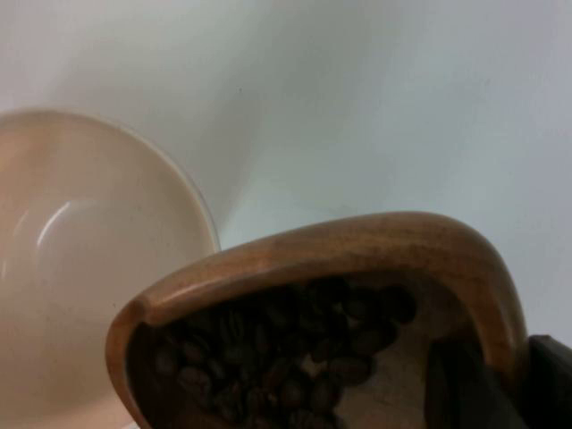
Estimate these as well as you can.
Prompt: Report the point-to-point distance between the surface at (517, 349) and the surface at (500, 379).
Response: 7 mm

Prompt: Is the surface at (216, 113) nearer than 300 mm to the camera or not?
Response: Yes

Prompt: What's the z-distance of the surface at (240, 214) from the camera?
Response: 194 mm

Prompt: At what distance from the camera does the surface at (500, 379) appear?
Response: 104 mm

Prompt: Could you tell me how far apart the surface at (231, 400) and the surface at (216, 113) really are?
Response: 109 mm

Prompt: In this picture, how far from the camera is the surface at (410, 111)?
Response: 184 mm

